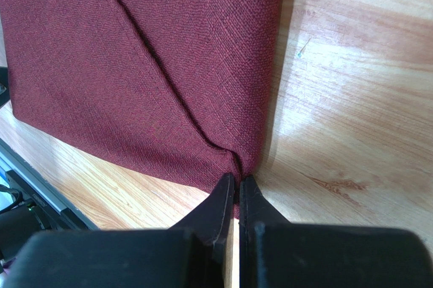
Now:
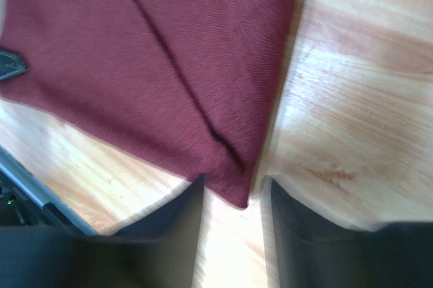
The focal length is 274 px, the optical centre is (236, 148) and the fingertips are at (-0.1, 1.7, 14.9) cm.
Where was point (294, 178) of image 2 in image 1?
[297, 187]
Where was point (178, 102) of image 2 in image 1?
[171, 113]
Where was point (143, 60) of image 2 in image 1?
[133, 68]
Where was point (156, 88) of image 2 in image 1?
[148, 99]
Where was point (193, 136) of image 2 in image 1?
[194, 145]
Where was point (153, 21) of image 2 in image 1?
[137, 24]
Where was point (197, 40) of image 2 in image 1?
[180, 43]
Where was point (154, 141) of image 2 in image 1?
[156, 152]
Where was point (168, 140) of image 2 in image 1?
[171, 150]
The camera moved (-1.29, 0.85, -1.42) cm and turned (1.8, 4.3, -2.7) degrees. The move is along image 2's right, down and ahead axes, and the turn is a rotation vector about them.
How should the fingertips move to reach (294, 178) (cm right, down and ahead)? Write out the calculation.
Match in image 1: (297, 187)
Lens distortion: small
Corrected for the turn = (297, 187) rotated by (-1.8, -4.3, 2.7) degrees = (274, 198)
Shift in x = 274 − 294 = -20 px
Pixels from centre = 274 − 236 = 38 px
Depth = (focal length × move right − pixels from centre × move ahead) / shift = (274 × (-1.29) − 38 × (-1.42)) / (-20) = (-353.46 − (-53.96)) / (-20) = -299.5 / (-20) = 15.0 cm
Right of the camera = (x − centre x) × depth / focal length = (294 − 236) × 15.0 / 274 = 3.2 cm
Down from the camera = (y − centre y) × depth / focal length = (178 − 148) × 15.0 / 274 = 1.6 cm
From the fingertips = (right, down, depth) − fingertips = (3.2, 1.6, 15.0) − (-0.1, 1.7, 14.9) = (3.3, -0.1, 0.1) cm
Is that point where the fingertips would close? maybe
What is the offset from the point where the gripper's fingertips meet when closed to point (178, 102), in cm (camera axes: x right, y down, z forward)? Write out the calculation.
Match in image 1: (171, 113)
Lens distortion: small
Corrected for the turn = (171, 113) rotated by (-1.8, -4.3, 2.7) degrees = (151, 118)
Shift in x = 151 − 178 = -27 px
Pixels from centre = 151 − 236 = -85 px
Depth = (focal length × move right − pixels from centre × move ahead) / shift = (274 × (-1.29) − (-85) × (-1.42)) / (-27) = (-353.46 − 120.7) / (-27) = -474.16 / (-27) = 17.6 cm
Right of the camera = (x − centre x) × depth / focal length = (178 − 236) × 17.6 / 274 = -3.7 cm
Down from the camera = (y − centre y) × depth / focal length = (102 − 148) × 17.6 / 274 = -3.0 cm
From the fingertips = (right, down, depth) − fingertips = (-3.7, -3.0, 17.6) − (-0.1, 1.7, 14.9) = (-3.6, -4.7, 2.7) cm
Is that point where the fingertips would close? no
